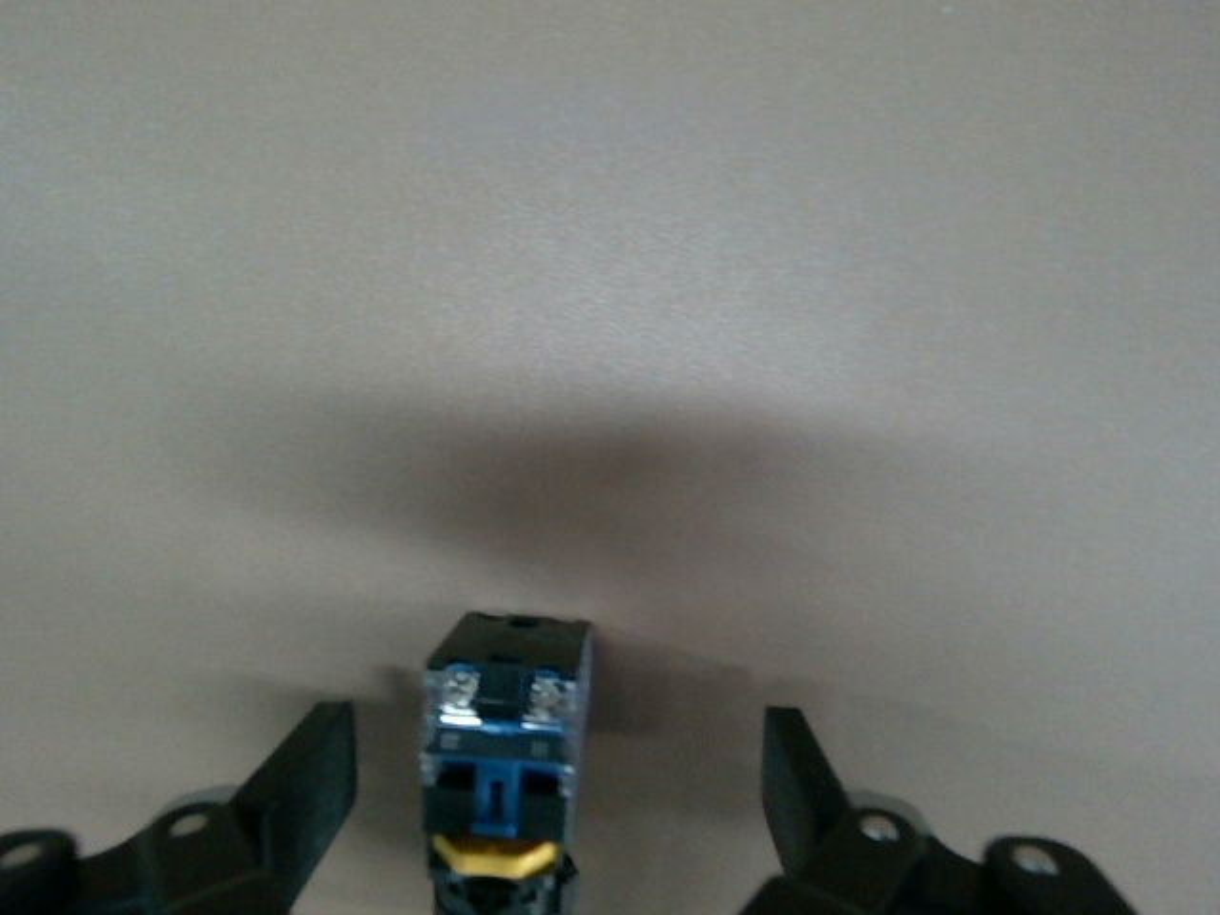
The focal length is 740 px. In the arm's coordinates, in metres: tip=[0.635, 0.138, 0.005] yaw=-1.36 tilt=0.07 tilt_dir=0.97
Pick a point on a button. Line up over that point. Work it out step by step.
Button: pixel (498, 736)
Spot straight below the gripper: (566, 728)
Gap right in the picture ≈ -0.010 m
Gap up in the picture ≈ 0.008 m
Picture right, in the arm's axes = (cos(yaw), sin(yaw)) = (cos(-1.36), sin(-1.36)) = (0.209, -0.978)
Picture up, in the arm's axes = (-sin(yaw), cos(yaw)) = (0.978, 0.209)
Move = gap right * picture right + gap up * picture up = -0.010 * (0.209, -0.978) + 0.008 * (0.978, 0.209) = (0.006, 0.011) m
Goal = tip + move = (0.635, 0.138) + (0.006, 0.011) = (0.641, 0.149) m
Length of the move = sqrt(0.006^2 + 0.011^2) = 0.013 m
Lined up already (within 0.02 m)? 0.013 < 0.02, so yes
